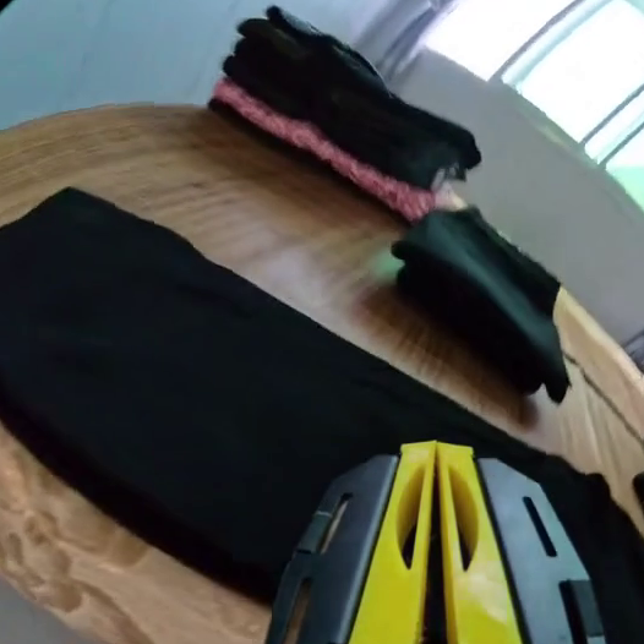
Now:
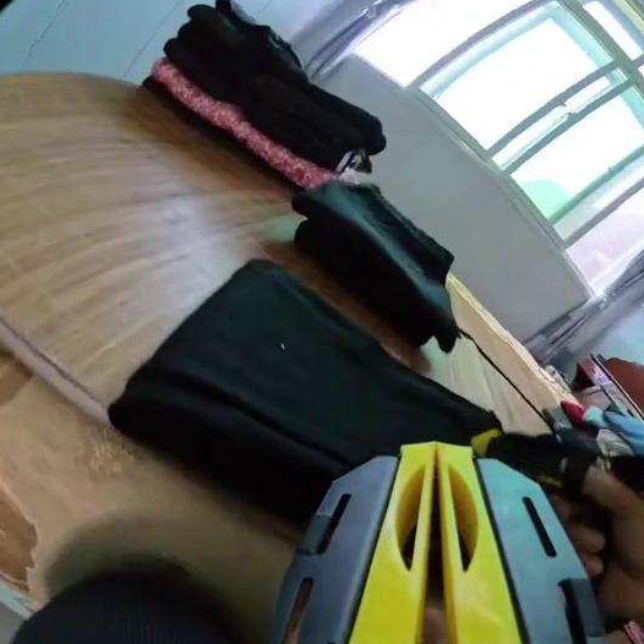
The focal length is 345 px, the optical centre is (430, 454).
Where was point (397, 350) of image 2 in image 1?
[504, 401]
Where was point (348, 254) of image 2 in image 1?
[454, 301]
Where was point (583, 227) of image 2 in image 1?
out of view
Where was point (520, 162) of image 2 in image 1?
[614, 152]
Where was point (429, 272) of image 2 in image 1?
[536, 305]
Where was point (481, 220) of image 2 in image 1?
[579, 216]
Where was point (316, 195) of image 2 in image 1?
[417, 236]
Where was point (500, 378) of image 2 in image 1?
[603, 406]
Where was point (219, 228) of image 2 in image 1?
[317, 287]
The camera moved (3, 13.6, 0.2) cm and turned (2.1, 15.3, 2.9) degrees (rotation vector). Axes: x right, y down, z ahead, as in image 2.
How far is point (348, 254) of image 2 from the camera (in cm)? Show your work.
Match in image 1: (454, 301)
Lens distortion: too large to triangulate
Estimated depth ≈ 61.5 cm
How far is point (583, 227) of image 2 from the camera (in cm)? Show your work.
Match in image 1: out of view, so can't triangulate
Estimated depth ≈ 302.3 cm
